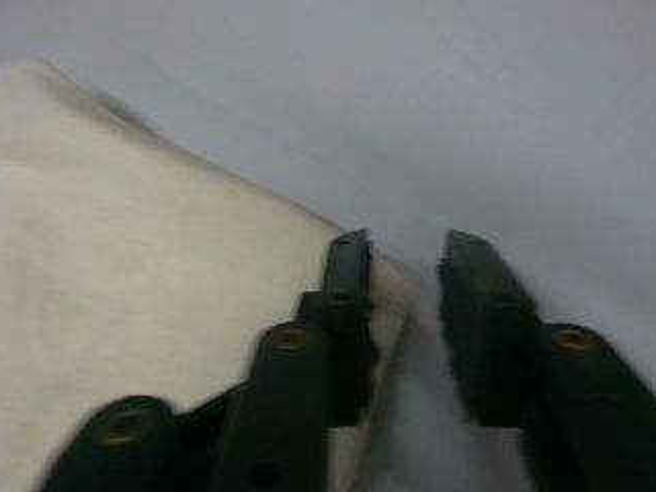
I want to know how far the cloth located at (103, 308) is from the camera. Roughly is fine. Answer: 11 cm
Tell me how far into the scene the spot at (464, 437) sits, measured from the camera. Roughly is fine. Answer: 10 cm
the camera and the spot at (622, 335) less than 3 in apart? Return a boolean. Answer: false
